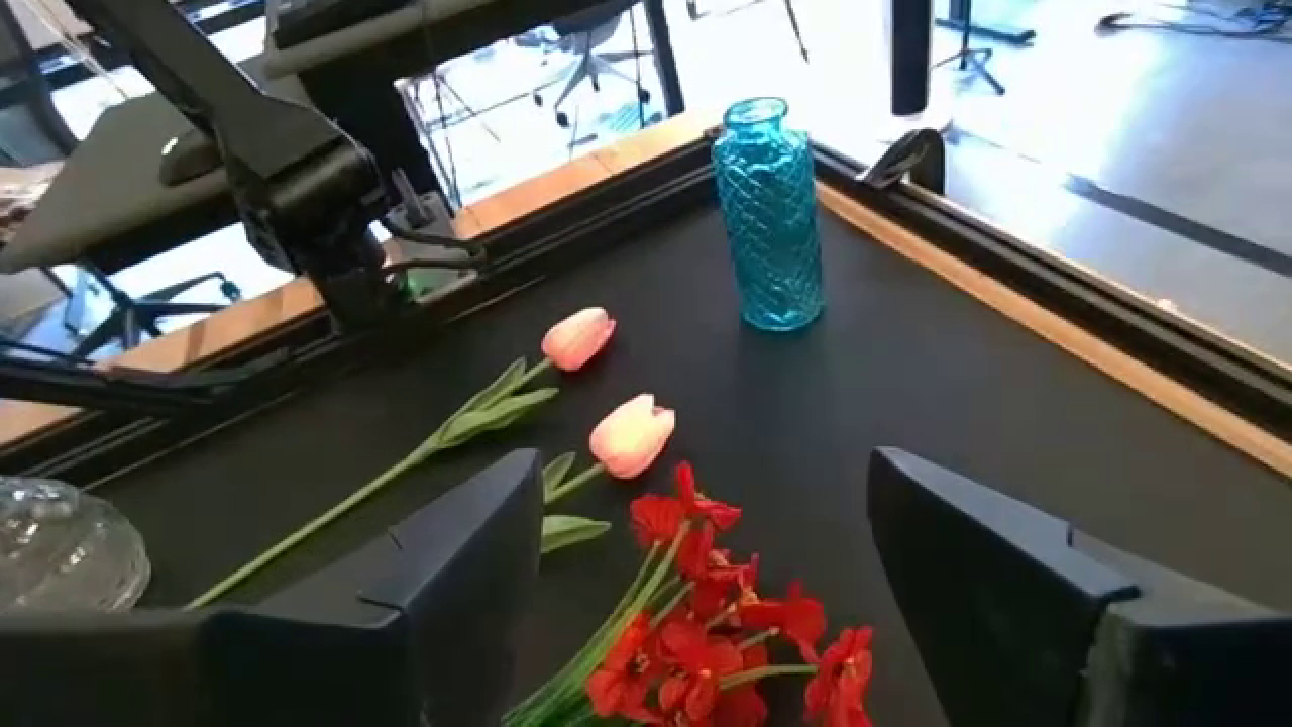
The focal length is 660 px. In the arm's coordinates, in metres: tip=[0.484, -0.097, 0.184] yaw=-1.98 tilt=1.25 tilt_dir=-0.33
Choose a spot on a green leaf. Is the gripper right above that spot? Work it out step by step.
Green leaf: at (568, 528)
Where the gripper would land: below the picture
Error right in the picture ≈ -0.093 m
Error up in the picture ≈ 0.117 m
Picture right, in the arm's axes = (cos(yaw), sin(yaw)) = (cos(-1.98), sin(-1.98)) = (-0.398, -0.917)
Picture up, in the arm's axes = (-sin(yaw), cos(yaw)) = (0.917, -0.398)
Move = error right × picture right + error up × picture up = -0.093 × (-0.398, -0.917) + 0.117 × (0.917, -0.398) = (0.144, 0.039) m
Goal = tip + move = (0.484, -0.097) + (0.144, 0.039) = (0.628, -0.058) m
Distance to move = √(0.144² + 0.039²) = 0.149 m
Lined up (within 0.02 m)? 0.149 ≥ 0.02, so no
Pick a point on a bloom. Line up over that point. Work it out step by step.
Bloom: at (580, 334)
Where the gripper would land: below the picture
Error right in the picture ≈ -0.098 m
Error up in the picture ≈ 0.259 m
Picture right, in the arm's axes = (cos(yaw), sin(yaw)) = (cos(-1.98), sin(-1.98)) = (-0.398, -0.917)
Picture up, in the arm's axes = (-sin(yaw), cos(yaw)) = (0.917, -0.398)
Move = error right × picture right + error up × picture up = -0.098 × (-0.398, -0.917) + 0.259 × (0.917, -0.398) = (0.277, -0.013) m
Goal = tip + move = (0.484, -0.097) + (0.277, -0.013) = (0.761, -0.110) m
Distance to move = √(0.277² + (-0.013)²) = 0.277 m
Lined up already (within 0.02 m)? 0.277 ≥ 0.02, so no
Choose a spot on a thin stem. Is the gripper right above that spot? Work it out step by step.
Thin stem: at (594, 471)
Where the gripper would land: below the picture
Error right in the picture ≈ -0.086 m
Error up in the picture ≈ 0.158 m
Picture right, in the arm's axes = (cos(yaw), sin(yaw)) = (cos(-1.98), sin(-1.98)) = (-0.398, -0.917)
Picture up, in the arm's axes = (-sin(yaw), cos(yaw)) = (0.917, -0.398)
Move = error right × picture right + error up × picture up = -0.086 × (-0.398, -0.917) + 0.158 × (0.917, -0.398) = (0.179, 0.016) m
Goal = tip + move = (0.484, -0.097) + (0.179, 0.016) = (0.663, -0.081) m
Distance to move = √(0.179² + 0.016²) = 0.180 m
Lined up (within 0.02 m)? 0.180 ≥ 0.02, so no
